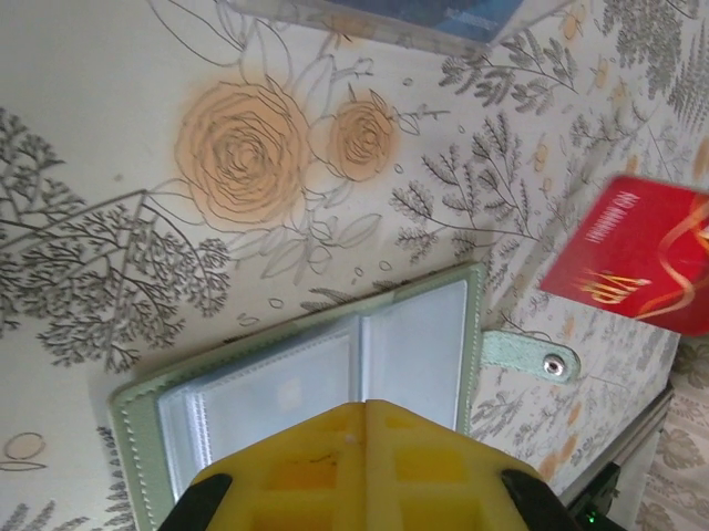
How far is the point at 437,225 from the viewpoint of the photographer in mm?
181

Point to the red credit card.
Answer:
(643, 257)

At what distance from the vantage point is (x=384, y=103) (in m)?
0.146

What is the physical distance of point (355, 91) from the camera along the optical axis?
0.137 m

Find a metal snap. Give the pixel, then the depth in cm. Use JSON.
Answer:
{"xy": [554, 364], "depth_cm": 21.4}

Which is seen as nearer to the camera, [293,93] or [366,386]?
[293,93]

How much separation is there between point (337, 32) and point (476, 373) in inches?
6.99

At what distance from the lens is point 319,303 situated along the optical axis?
0.151 m

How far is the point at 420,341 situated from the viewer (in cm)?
18.4

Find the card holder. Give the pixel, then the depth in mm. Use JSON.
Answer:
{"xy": [332, 371], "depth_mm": 152}

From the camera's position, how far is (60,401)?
105 mm

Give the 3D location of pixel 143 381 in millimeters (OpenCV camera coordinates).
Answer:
(-56, 30, 112)

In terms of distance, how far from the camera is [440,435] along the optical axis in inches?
2.93

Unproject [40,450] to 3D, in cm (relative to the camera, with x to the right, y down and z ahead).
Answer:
(-7.8, 4.6, 10.5)

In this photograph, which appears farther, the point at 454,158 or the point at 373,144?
the point at 454,158

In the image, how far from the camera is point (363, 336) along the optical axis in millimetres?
159

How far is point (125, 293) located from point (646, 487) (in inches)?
33.28

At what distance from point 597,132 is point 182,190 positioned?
0.800 ft

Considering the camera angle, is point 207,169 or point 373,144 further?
point 373,144

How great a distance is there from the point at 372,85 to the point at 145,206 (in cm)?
8.1
